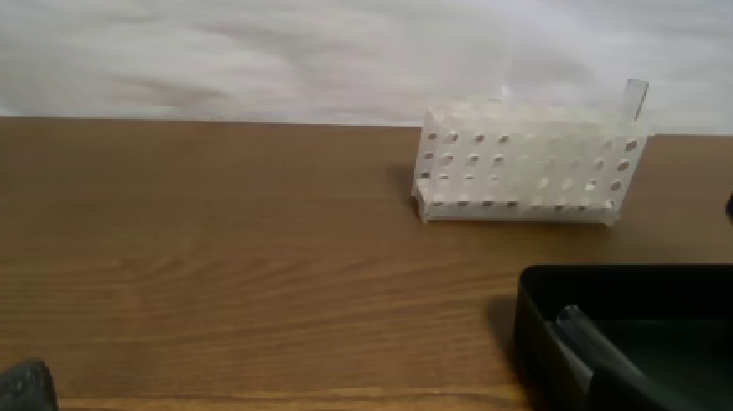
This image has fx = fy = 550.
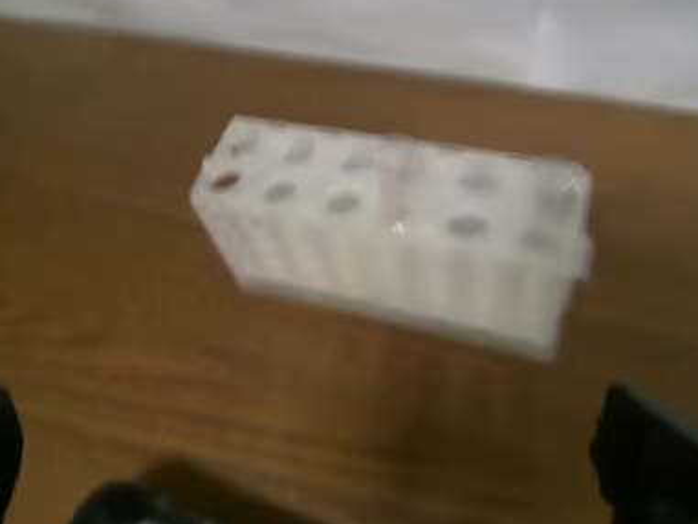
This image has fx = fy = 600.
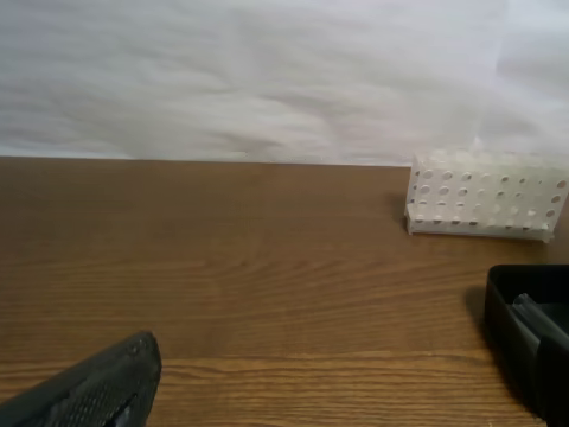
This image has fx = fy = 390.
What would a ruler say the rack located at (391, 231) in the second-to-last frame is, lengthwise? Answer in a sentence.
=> That's around 188 mm.
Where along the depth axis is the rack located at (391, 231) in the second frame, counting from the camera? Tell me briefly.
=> Roughly 267 mm.
